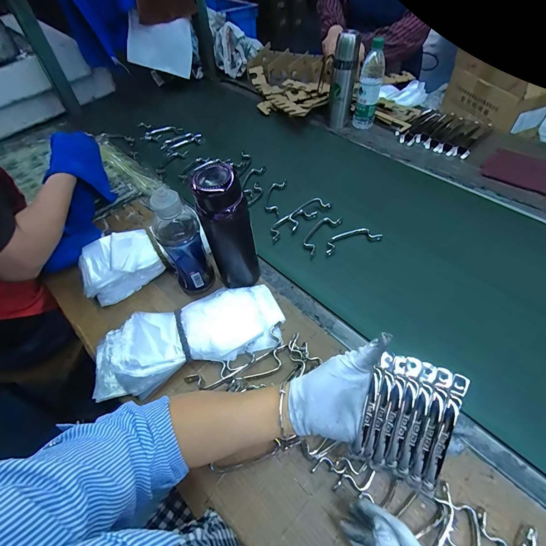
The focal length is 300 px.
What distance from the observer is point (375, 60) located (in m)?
0.805

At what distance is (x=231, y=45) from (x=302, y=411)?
4.334 feet

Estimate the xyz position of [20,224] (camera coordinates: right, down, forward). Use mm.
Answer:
(-412, -80, 488)

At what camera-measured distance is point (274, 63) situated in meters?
1.166

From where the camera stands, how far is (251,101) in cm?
104.7

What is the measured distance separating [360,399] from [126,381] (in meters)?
0.351

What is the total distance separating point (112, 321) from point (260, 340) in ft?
0.964

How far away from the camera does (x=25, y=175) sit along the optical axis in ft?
2.736

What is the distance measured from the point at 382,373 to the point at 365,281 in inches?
27.79

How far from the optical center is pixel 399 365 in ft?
1.142

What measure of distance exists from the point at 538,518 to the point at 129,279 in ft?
2.270

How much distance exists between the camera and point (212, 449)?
13.80 inches

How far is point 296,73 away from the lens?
1.185 meters

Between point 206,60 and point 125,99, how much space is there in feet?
1.175

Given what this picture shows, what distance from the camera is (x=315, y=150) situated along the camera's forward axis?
89.1 centimetres

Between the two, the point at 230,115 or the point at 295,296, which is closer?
the point at 295,296

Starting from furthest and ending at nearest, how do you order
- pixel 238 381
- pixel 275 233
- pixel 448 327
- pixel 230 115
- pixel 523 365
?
pixel 230 115 > pixel 448 327 > pixel 523 365 > pixel 275 233 > pixel 238 381

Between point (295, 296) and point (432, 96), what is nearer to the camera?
point (295, 296)

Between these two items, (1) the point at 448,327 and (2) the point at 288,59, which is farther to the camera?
(2) the point at 288,59

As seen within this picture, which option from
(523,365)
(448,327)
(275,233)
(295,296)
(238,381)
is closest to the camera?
(238,381)

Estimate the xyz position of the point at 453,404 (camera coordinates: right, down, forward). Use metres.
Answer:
(0.181, 0.133, 0.300)

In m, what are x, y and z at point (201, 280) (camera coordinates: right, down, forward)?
(-0.132, 0.014, 0.553)

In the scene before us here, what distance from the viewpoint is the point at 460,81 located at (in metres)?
1.067
